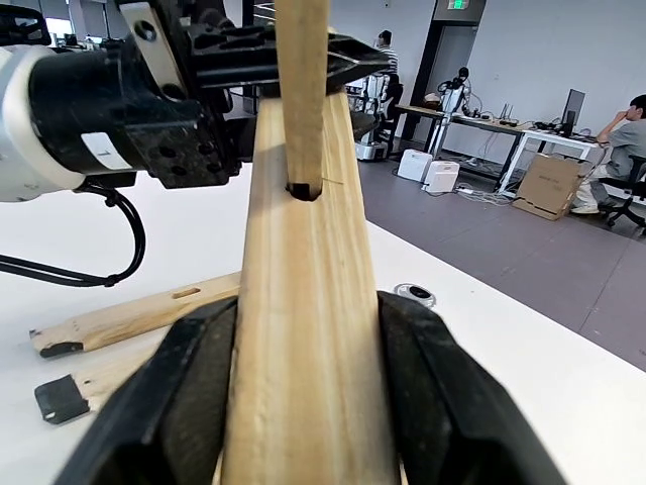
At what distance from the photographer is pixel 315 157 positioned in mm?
94

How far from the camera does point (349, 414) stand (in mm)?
74

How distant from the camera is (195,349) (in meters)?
0.065

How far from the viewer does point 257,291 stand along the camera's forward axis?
3.53 inches

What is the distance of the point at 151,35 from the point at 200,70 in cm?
2.4

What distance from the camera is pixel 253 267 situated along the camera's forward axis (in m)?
0.094

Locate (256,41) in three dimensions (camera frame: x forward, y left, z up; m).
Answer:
(0.135, 0.027, 0.098)

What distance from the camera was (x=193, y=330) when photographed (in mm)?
70

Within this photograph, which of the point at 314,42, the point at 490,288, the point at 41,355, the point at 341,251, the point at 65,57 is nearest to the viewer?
the point at 314,42

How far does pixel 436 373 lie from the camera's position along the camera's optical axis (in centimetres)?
5.9

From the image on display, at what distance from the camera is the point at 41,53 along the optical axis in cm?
14.4

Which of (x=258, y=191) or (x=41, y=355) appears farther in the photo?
(x=41, y=355)

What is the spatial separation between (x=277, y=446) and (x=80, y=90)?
0.167 metres

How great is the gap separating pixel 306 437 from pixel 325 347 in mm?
21

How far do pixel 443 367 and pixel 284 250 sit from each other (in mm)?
57

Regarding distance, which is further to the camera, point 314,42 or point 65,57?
point 65,57

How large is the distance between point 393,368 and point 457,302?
0.360m

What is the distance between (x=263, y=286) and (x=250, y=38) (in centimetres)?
11.6

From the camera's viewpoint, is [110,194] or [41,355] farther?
[41,355]

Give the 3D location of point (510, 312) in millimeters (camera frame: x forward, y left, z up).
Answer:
(393, -245, -60)

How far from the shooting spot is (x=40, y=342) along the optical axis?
0.261 meters

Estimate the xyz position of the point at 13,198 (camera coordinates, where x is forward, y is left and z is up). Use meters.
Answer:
(0.162, 0.164, 0.036)

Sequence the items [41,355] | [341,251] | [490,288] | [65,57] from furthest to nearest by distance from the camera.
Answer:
[490,288] > [41,355] > [65,57] > [341,251]
